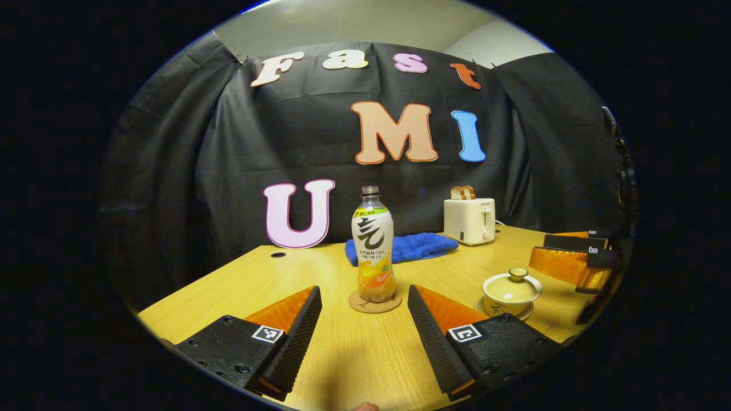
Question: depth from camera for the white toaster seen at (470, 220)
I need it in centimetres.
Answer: 49.5cm

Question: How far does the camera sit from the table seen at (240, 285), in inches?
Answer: 11.7in

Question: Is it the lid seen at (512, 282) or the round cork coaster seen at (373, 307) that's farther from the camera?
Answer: the round cork coaster

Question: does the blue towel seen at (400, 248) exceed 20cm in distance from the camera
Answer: yep

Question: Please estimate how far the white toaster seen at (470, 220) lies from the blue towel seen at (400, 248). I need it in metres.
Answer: 0.242m

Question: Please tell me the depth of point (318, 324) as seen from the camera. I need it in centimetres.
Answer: 20.3cm

